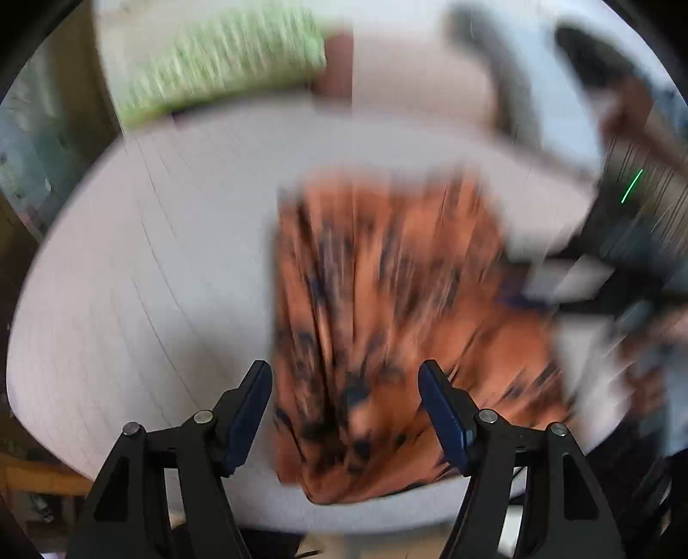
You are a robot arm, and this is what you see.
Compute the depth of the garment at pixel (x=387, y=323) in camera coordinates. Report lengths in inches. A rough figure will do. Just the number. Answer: 7
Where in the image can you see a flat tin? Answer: Not in view.
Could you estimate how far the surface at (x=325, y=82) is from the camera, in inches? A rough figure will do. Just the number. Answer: 17
